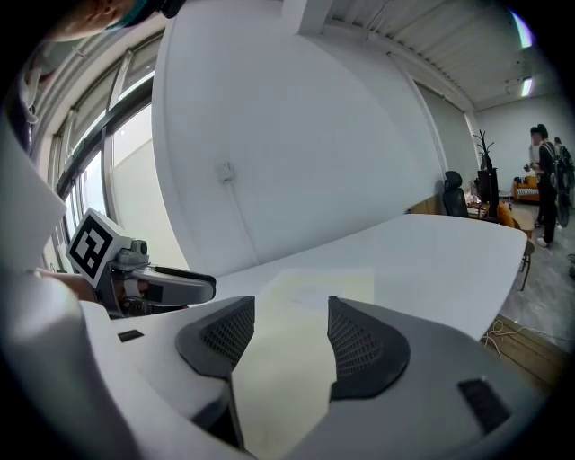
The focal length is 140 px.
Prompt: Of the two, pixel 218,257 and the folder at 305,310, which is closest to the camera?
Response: folder at 305,310

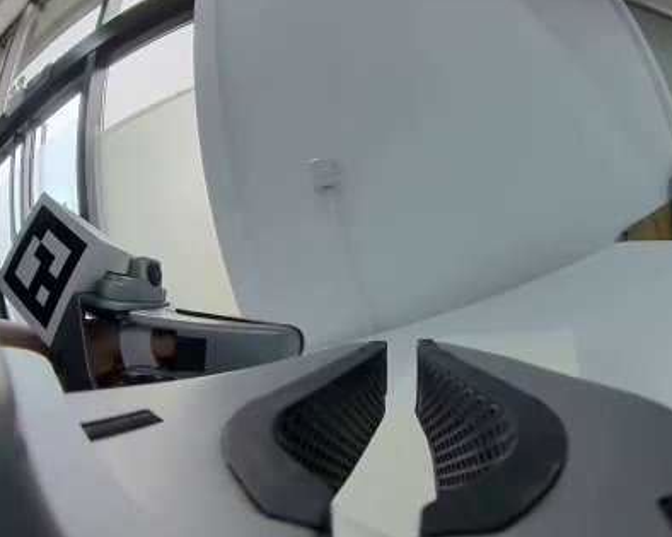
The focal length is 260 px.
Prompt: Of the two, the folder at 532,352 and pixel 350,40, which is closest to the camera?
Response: folder at 532,352

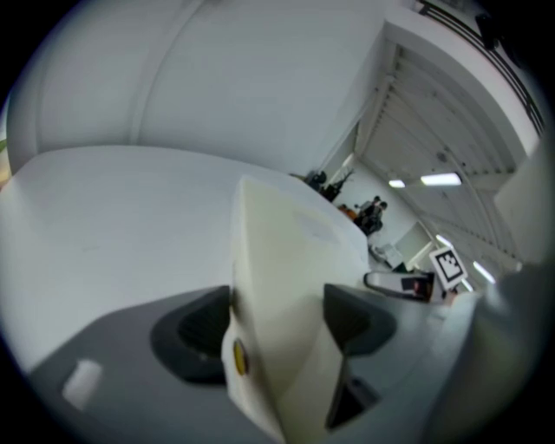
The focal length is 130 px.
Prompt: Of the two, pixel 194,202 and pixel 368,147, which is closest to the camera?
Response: pixel 194,202

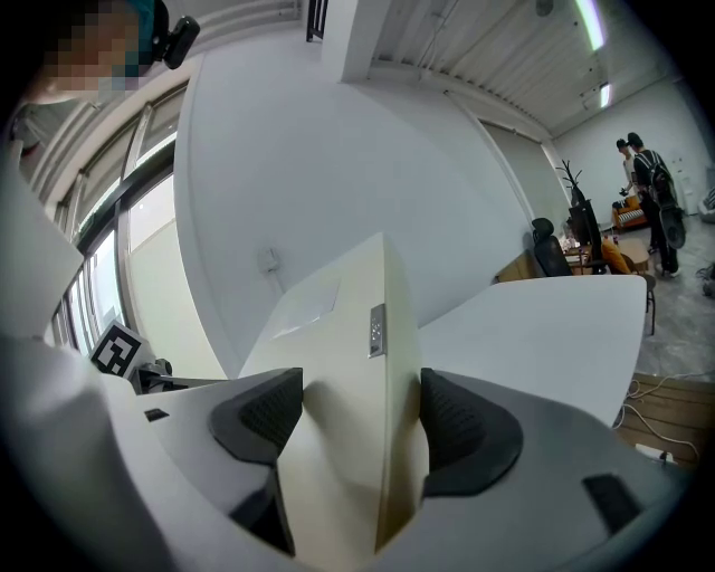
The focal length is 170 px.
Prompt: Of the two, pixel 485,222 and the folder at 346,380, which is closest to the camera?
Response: folder at 346,380

